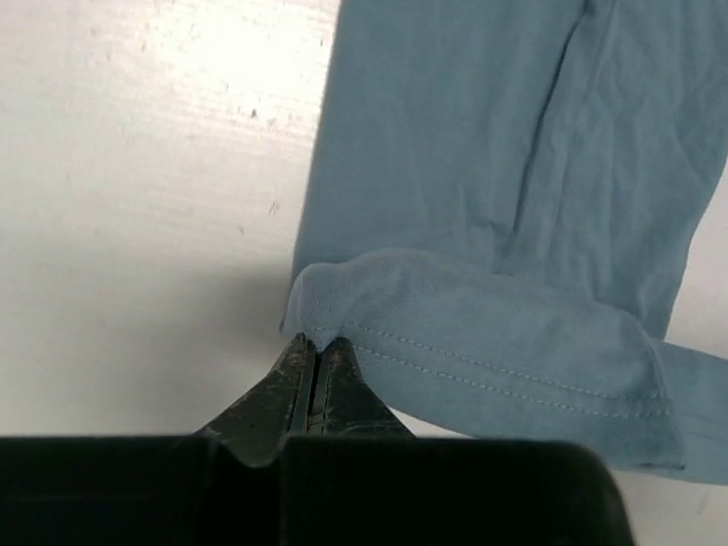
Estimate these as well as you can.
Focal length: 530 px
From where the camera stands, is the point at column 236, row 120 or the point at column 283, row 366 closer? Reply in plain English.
Comparing the point at column 236, row 120 with the point at column 283, row 366, the nearer to the camera is the point at column 283, row 366.

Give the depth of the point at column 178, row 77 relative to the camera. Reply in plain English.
Looking through the camera, the point at column 178, row 77 is about 23.6 centimetres away.

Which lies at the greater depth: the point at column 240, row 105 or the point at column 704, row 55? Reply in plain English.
Of the two, the point at column 240, row 105 and the point at column 704, row 55, the farther is the point at column 704, row 55.

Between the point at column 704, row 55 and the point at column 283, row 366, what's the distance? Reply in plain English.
The point at column 704, row 55 and the point at column 283, row 366 are 31.5 centimetres apart.

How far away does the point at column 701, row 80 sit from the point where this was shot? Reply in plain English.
The point at column 701, row 80 is at a depth of 30.7 centimetres.

